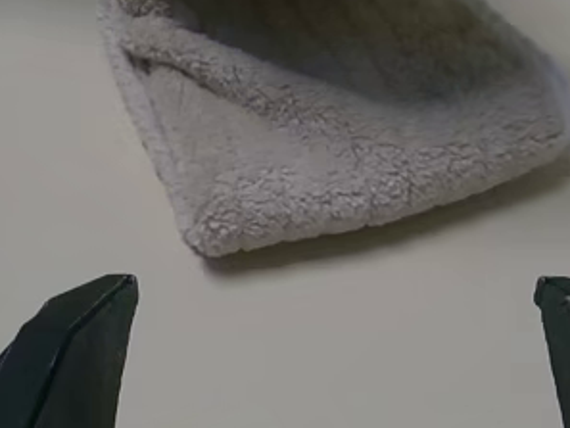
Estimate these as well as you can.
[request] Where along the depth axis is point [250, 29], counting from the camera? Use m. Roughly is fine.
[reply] 0.27
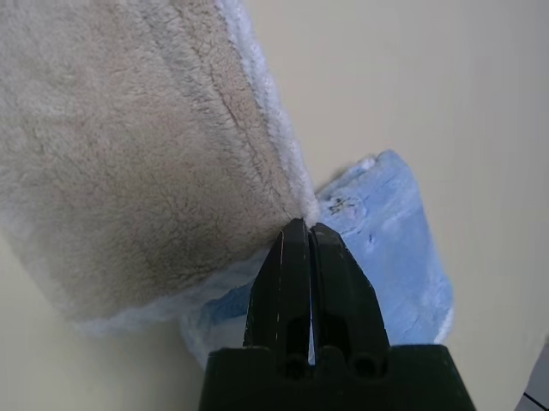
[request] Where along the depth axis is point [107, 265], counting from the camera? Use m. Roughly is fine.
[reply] 0.12
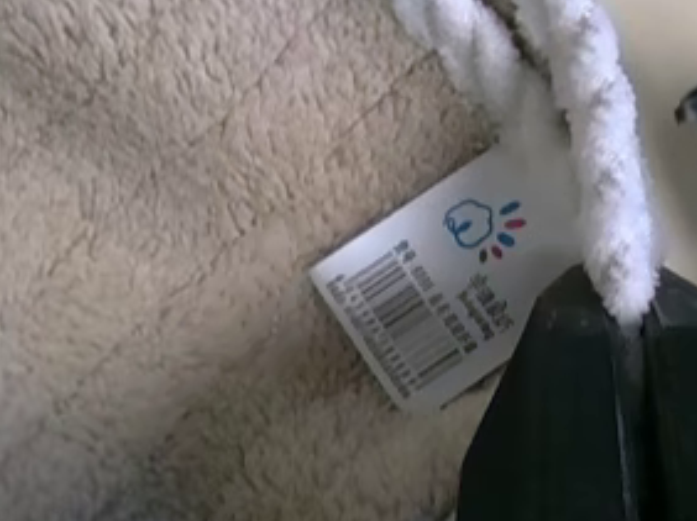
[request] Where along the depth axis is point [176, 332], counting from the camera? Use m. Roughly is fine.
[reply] 0.19
